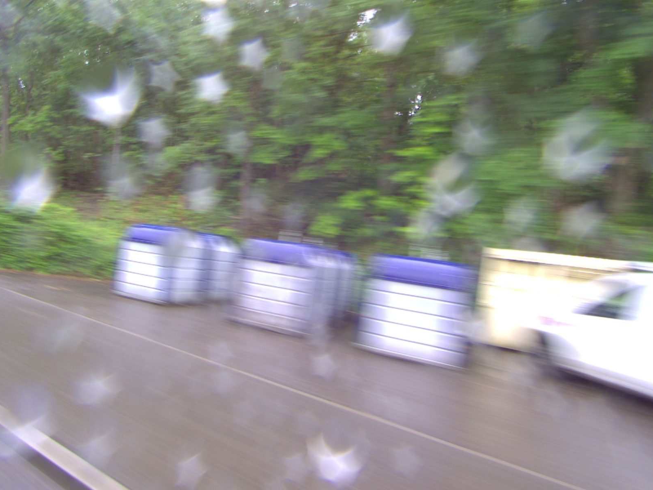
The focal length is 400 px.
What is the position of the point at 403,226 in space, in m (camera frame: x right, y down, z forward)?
(2.60, -0.60, 13.77)

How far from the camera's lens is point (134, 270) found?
8.68 m

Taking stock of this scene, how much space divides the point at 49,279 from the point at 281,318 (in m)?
6.92

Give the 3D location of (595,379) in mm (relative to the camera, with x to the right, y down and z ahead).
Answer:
(4048, 1953, 6223)

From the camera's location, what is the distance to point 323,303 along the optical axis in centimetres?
809

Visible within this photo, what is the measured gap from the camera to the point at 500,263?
9.38m

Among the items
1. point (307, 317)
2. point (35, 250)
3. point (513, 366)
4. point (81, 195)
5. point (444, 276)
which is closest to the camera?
point (444, 276)

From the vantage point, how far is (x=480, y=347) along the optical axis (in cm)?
922

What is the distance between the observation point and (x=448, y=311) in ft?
21.1

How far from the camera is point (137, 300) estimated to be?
8.61 metres

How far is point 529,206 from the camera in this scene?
1064 centimetres

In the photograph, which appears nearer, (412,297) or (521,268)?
(412,297)

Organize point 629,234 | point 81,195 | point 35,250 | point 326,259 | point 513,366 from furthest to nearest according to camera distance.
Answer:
point 81,195 > point 629,234 > point 35,250 > point 513,366 > point 326,259

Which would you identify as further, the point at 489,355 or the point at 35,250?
the point at 35,250

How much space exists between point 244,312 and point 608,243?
11569 millimetres

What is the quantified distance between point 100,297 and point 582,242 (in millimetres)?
13699

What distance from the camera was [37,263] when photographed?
1076cm

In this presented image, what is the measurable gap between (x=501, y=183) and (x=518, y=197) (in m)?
0.55

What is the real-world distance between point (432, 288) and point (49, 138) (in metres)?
20.5

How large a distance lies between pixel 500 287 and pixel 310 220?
11.3 m

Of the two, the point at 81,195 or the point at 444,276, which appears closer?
the point at 444,276

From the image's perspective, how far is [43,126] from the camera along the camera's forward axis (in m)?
17.4

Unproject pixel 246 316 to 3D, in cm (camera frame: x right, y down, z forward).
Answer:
(-154, 132, 762)
